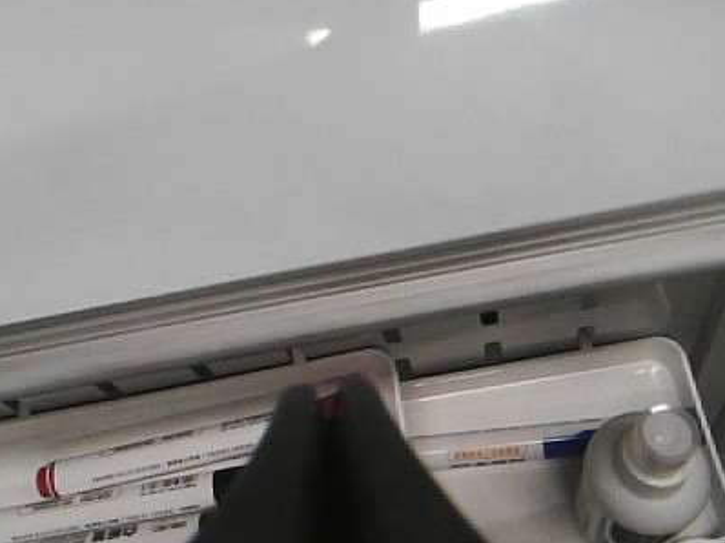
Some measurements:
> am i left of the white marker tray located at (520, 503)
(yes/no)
Yes
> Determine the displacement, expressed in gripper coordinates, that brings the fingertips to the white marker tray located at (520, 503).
0.076 metres to the right; 0.170 metres down; 0.199 metres forward
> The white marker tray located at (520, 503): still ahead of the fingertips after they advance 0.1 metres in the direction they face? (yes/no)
Yes
